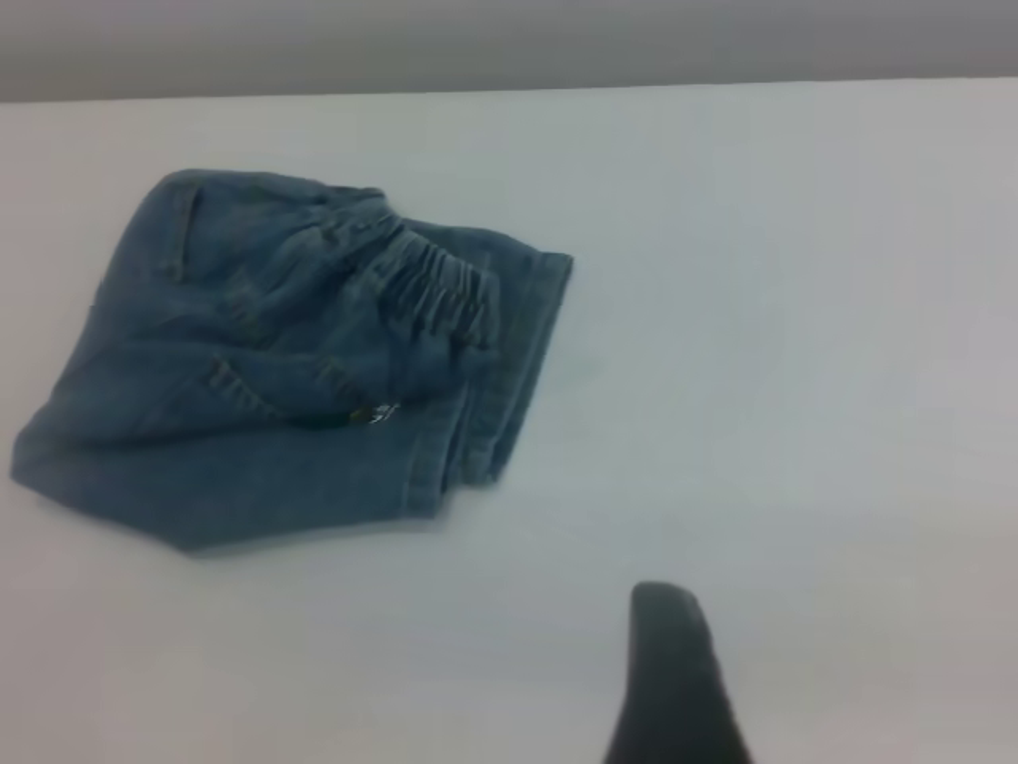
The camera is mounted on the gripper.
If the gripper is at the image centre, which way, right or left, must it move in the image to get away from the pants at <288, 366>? Right.
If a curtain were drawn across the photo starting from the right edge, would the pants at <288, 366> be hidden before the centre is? No.
